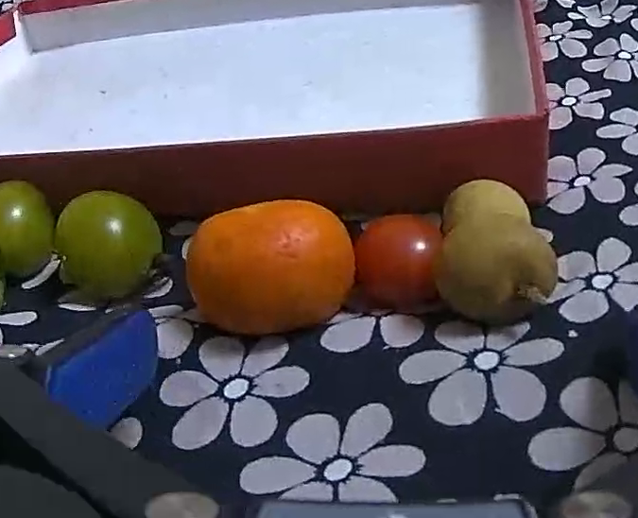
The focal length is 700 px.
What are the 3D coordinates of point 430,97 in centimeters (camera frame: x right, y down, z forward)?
(4.6, -6.7, 28.5)

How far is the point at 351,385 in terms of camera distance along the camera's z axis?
17.0cm

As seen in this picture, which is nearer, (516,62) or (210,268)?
(210,268)

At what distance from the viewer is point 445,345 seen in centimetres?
17.3

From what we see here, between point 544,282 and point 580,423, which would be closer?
point 580,423

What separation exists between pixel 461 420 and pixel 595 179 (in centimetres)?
11.0

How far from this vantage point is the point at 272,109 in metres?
0.304

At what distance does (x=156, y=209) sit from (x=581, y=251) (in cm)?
14.4

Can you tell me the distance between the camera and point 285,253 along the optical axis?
0.177 m

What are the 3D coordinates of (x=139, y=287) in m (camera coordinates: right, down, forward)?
(-0.057, 0.010, 0.220)

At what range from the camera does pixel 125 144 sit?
1.008ft

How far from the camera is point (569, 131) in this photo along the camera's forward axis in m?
0.247

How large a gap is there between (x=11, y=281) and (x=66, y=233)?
0.148 feet

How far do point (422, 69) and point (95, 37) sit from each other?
0.742 feet

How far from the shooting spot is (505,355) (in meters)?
0.164

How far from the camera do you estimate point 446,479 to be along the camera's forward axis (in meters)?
0.141

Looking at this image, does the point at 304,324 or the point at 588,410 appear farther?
the point at 304,324
